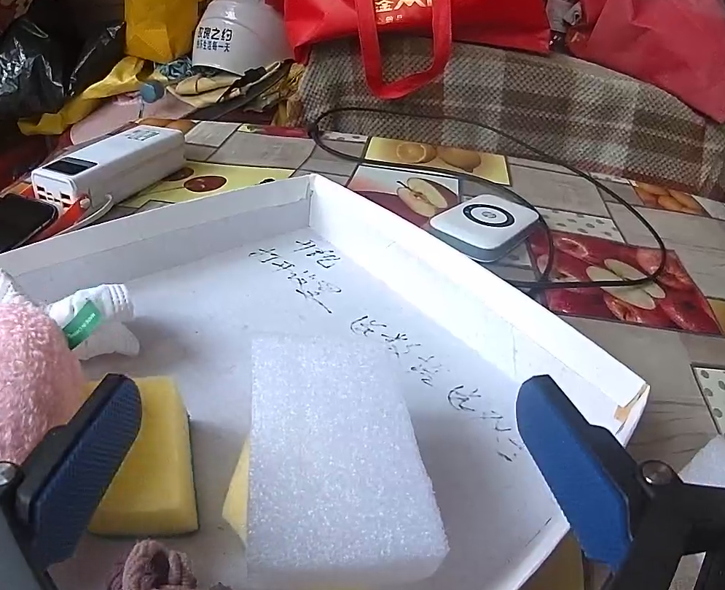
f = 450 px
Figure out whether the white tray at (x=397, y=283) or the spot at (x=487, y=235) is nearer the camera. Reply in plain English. The white tray at (x=397, y=283) is the nearer one.
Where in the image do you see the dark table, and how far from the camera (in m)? There isn't a dark table in this view.
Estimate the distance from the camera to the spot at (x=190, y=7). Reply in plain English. The camera is 0.638 m from the spot at (x=190, y=7).
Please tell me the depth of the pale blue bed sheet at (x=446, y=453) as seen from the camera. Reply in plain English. No pale blue bed sheet in view, so I can't say.
